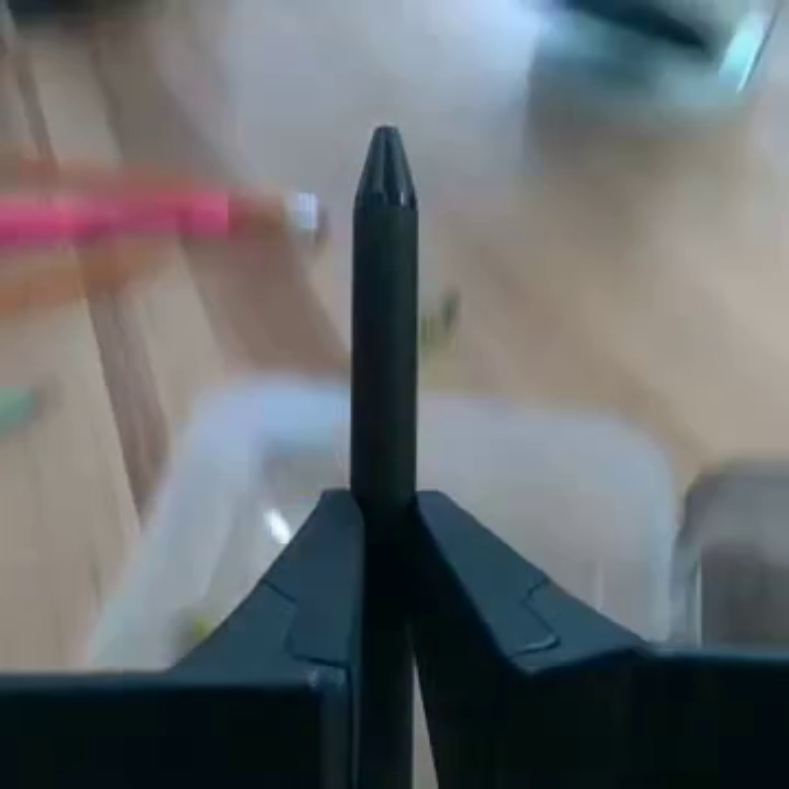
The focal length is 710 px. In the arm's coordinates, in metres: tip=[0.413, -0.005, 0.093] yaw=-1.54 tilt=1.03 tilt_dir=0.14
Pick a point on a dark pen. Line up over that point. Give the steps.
Dark pen: at (380, 329)
Spot straight below the gripper: (373, 517)
Error right in the picture ≈ 0.003 m
Error up in the picture ≈ 0.014 m
Picture right, in the arm's axes = (cos(yaw), sin(yaw)) = (cos(-1.54), sin(-1.54)) = (0.031, -1.000)
Picture up, in the arm's axes = (-sin(yaw), cos(yaw)) = (1.000, 0.031)
Move = error right · picture right + error up · picture up = 0.003 · (0.031, -1.000) + 0.014 · (1.000, 0.031) = (0.014, -0.003) m
Target = tip + move = (0.413, -0.005) + (0.014, -0.003) = (0.427, -0.008) m
Length of the move = √(0.014² + (-0.003)²) = 0.014 m
Already lined up (within 0.02 m)? 0.014 < 0.02, so yes
